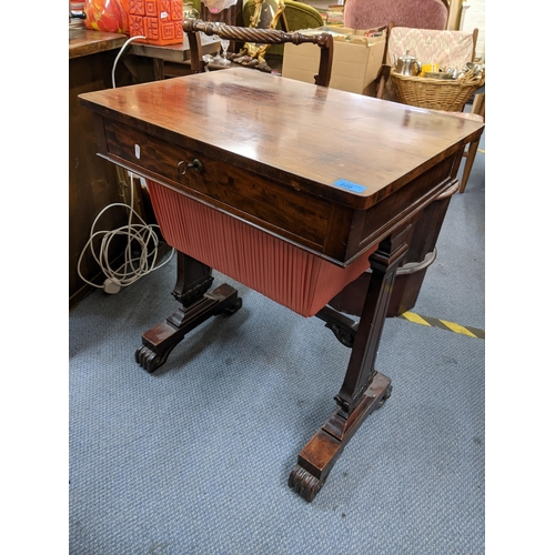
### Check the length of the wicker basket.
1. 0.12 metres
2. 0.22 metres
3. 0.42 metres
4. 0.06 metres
3.

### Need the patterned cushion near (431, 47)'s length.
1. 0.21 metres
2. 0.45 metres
2.

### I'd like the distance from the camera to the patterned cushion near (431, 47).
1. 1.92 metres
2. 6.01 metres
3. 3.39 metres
3.

